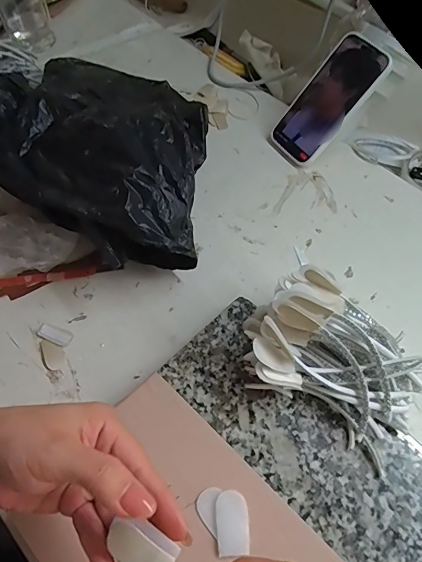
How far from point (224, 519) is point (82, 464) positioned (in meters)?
0.161

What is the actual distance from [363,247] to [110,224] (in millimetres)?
314

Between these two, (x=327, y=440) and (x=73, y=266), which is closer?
(x=327, y=440)

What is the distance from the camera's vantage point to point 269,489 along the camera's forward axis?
1.085ft

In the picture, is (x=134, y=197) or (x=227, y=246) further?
(x=227, y=246)

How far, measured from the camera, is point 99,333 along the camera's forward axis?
423 millimetres

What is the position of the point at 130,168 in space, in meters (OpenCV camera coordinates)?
(-0.076, -0.107, 0.381)

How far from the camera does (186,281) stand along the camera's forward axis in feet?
1.512

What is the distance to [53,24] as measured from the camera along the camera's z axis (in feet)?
2.363

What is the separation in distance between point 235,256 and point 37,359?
0.245 metres

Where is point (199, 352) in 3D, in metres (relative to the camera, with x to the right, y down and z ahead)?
(-0.011, 0.070, 0.390)

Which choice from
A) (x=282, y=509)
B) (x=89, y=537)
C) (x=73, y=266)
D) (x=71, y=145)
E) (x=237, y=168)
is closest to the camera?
(x=89, y=537)

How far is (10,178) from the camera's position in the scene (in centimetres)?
38.5

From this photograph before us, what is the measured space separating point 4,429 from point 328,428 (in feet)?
0.862

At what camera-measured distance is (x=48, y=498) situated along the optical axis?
9.81 inches

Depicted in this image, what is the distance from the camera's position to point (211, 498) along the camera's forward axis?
12.72 inches

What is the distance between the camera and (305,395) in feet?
1.225

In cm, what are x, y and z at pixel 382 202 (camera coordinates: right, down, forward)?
(23.5, -10.7, 54.8)

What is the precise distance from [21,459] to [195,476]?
0.162 m

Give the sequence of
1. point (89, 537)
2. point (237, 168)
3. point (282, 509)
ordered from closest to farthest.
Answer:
1. point (89, 537)
2. point (282, 509)
3. point (237, 168)

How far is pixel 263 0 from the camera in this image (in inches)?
28.68

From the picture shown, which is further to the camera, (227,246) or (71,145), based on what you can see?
(227,246)

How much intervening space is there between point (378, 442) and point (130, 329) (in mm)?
263
